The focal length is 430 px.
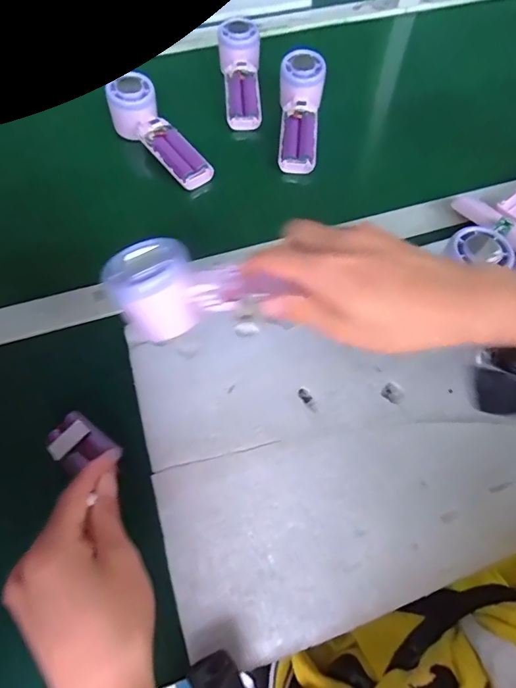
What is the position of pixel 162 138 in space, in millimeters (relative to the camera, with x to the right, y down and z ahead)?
(-113, -244, 504)

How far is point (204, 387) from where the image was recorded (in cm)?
36.7

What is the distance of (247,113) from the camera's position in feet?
1.79

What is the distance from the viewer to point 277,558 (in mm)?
310

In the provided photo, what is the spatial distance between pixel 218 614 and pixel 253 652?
0.03 metres

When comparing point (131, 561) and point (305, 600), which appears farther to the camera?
point (305, 600)

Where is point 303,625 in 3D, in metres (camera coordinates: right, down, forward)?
(0.031, 0.194, 0.293)

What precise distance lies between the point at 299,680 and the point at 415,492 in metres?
0.24

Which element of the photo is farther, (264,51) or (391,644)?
(264,51)

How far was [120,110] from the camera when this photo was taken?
1.660 ft

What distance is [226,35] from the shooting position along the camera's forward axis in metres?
0.56

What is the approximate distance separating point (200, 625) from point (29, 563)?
0.13 meters

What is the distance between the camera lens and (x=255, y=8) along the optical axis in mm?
679

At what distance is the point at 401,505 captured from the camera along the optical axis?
1.065ft

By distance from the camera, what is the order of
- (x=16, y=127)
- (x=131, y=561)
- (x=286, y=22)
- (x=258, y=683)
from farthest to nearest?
(x=286, y=22) → (x=16, y=127) → (x=258, y=683) → (x=131, y=561)

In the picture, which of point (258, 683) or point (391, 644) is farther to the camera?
point (258, 683)

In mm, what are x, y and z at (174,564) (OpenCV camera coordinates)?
(-60, 160, 309)

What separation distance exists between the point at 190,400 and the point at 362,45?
0.68 meters

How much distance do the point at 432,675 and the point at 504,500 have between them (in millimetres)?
131

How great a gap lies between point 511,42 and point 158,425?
33.70 inches

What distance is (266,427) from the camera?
35.3 centimetres

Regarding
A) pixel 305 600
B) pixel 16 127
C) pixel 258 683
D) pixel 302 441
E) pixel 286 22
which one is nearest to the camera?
pixel 305 600

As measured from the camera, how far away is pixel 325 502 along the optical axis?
32.6cm
